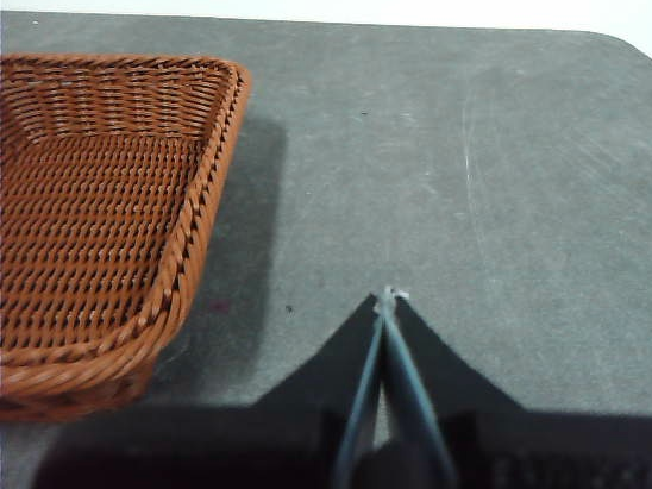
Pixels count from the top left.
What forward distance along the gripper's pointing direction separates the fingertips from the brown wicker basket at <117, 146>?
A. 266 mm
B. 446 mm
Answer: A.
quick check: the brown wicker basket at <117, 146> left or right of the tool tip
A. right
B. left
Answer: B.
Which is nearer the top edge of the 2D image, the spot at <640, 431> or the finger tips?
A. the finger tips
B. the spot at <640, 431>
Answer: A.
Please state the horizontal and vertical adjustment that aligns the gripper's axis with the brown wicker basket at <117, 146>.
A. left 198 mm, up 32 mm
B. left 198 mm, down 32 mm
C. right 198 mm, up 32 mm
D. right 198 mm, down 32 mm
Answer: B.
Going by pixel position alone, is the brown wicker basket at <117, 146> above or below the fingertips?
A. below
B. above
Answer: B.
